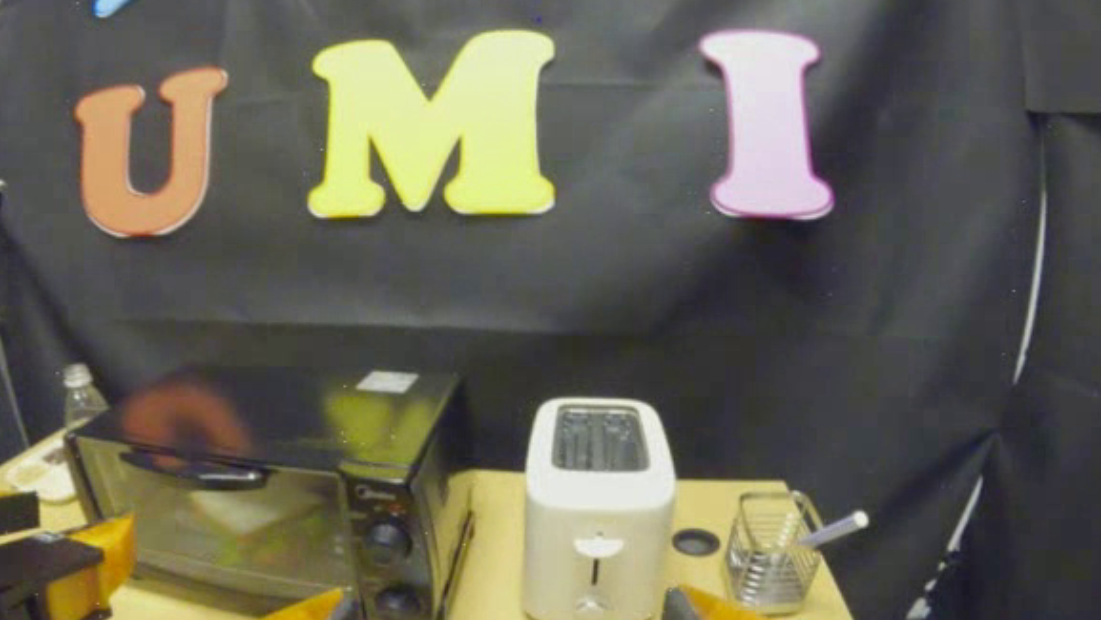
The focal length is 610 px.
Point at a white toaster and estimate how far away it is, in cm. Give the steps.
Pixel: (596, 462)
Opposite edges: (526, 511), (671, 513)
Size in the image = √((671 − 526)² + (513 − 511)²) = 145 px
Physical size ≈ 12.0 cm
Depth = focal length × physical size / size in the image = 610 × 12.0 / 145 = 50.5 cm
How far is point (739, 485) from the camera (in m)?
0.75
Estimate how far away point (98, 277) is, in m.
0.90
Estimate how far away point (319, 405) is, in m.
0.55
